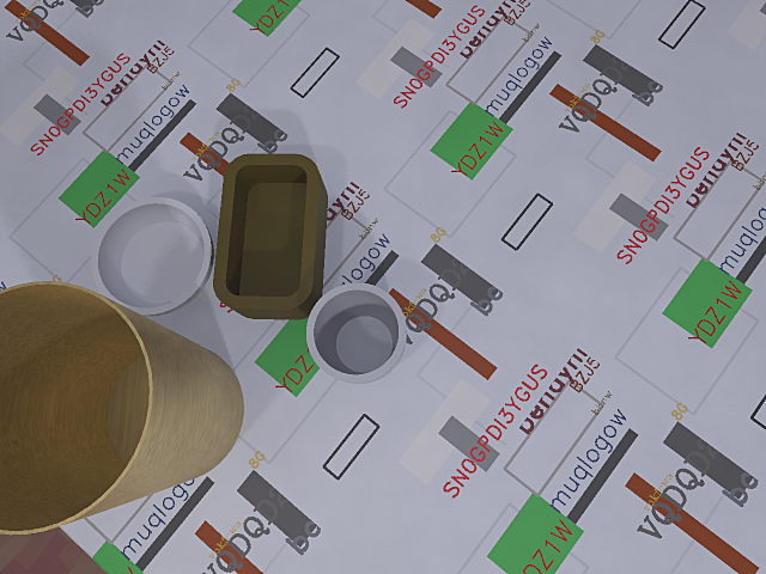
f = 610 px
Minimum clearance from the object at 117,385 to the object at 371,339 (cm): 4.8
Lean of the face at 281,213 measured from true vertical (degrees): 90
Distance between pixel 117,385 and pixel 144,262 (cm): 7.5
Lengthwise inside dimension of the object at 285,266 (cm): 7.7
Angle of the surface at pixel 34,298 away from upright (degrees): 2
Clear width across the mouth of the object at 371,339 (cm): 4.3
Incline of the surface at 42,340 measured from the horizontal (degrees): 88
